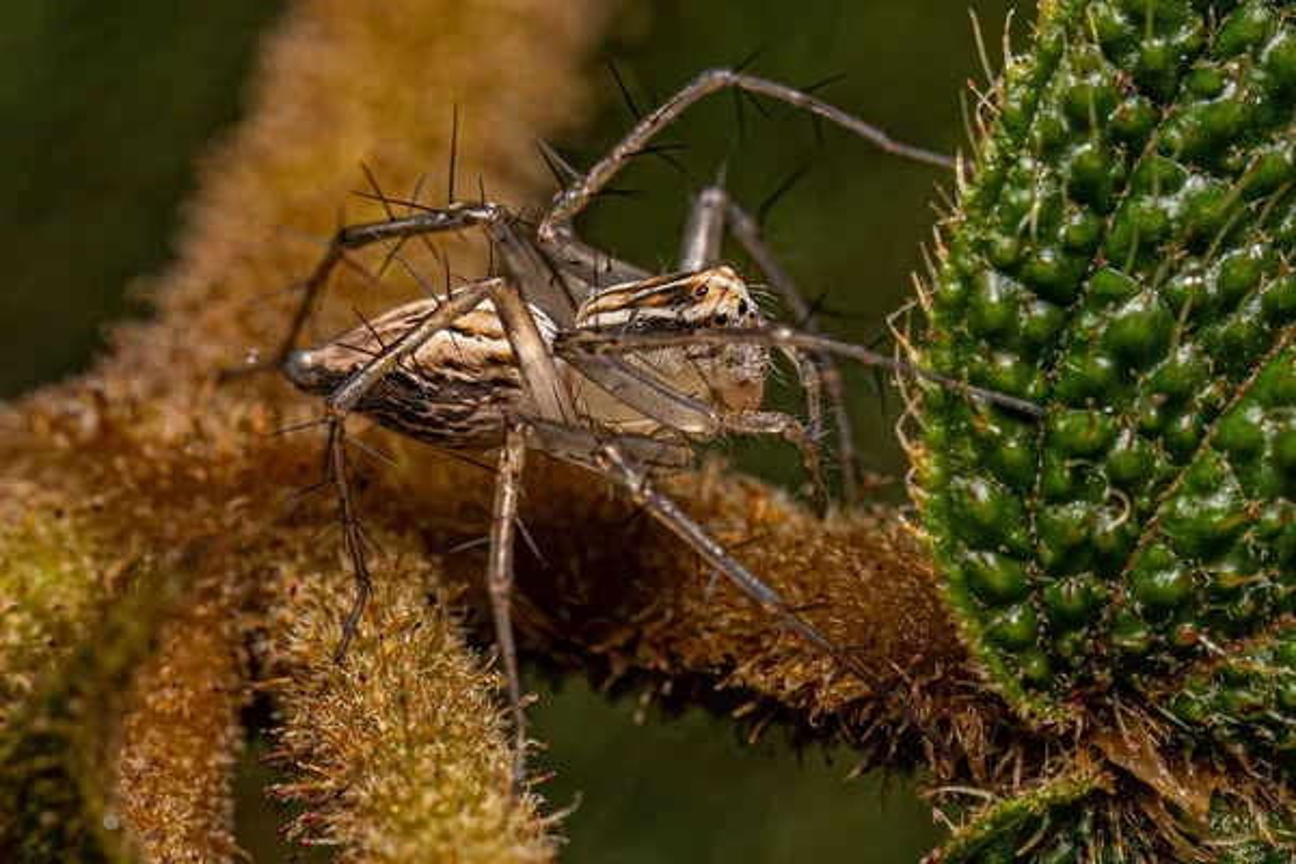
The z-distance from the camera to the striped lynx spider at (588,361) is 42 mm.
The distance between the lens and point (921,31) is 50 mm.
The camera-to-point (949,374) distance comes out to 33 mm.
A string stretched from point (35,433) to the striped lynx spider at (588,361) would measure 11 mm.
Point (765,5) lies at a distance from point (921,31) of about 5 mm.
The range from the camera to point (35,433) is 43 mm.
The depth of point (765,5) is 53 mm.
